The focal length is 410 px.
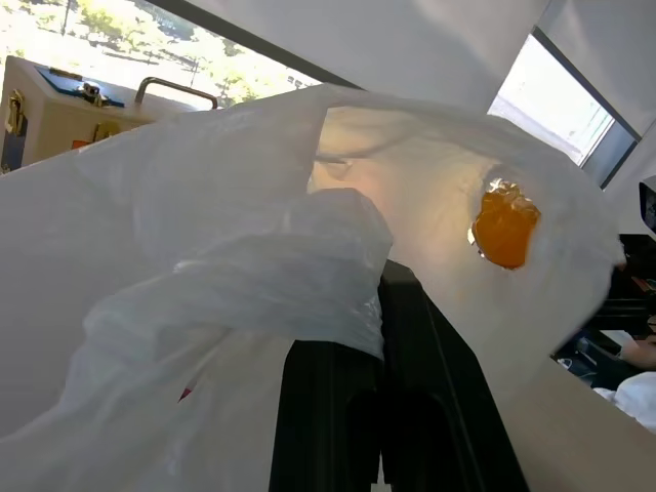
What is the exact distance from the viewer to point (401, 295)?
0.07 m

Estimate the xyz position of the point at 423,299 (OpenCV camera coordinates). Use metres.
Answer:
(0.016, 0.009, 0.069)

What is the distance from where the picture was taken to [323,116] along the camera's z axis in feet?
0.47

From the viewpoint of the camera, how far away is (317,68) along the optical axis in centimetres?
91.3

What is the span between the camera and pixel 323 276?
0.223ft

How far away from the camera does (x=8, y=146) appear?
0.50 metres

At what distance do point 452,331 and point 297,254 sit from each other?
0.03m

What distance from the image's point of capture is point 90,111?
41.4 centimetres

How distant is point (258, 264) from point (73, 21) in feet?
3.90

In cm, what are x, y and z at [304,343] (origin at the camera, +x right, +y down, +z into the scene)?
(-0.4, 1.5, 6.3)

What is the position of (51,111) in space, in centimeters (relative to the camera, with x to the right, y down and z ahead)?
(-28.3, -14.1, 40.7)

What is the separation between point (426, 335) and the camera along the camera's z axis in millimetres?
65

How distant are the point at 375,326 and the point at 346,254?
13 mm

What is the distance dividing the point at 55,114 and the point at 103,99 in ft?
0.16

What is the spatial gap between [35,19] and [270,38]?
553 millimetres

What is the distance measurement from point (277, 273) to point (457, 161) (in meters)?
0.11

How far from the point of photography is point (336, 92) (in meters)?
0.15

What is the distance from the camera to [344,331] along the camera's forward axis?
0.07 metres
